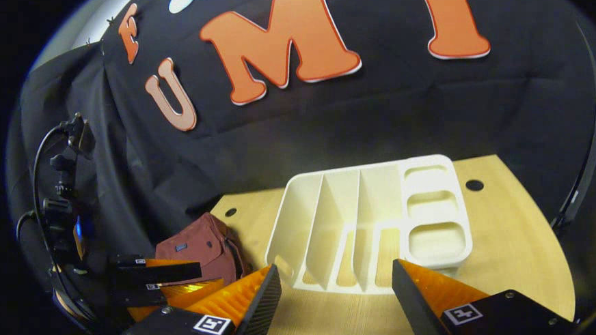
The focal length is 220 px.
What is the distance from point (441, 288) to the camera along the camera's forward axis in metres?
0.080

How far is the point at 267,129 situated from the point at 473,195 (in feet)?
1.985

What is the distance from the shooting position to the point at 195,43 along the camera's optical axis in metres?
0.475

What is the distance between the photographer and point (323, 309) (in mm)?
346

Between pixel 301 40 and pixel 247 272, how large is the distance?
623 millimetres

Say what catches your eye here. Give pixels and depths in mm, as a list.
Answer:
- cutlery tray (365,225): 481 mm
- schoolbag (197,245): 548 mm

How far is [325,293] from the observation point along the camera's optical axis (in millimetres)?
379

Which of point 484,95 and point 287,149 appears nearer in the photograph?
point 484,95

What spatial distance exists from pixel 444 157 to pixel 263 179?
59.9 cm

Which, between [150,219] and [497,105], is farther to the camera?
[150,219]

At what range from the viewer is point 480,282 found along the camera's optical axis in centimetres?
24.3

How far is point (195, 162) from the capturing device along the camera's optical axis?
83.6cm

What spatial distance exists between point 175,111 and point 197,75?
205 millimetres

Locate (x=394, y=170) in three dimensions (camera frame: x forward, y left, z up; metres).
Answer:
(0.411, -0.193, -0.007)

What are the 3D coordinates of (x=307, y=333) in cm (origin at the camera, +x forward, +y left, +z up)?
(30.3, -0.4, -35.9)

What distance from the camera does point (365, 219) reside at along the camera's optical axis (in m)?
0.484

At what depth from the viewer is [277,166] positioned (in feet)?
2.361

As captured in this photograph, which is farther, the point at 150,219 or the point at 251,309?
the point at 150,219
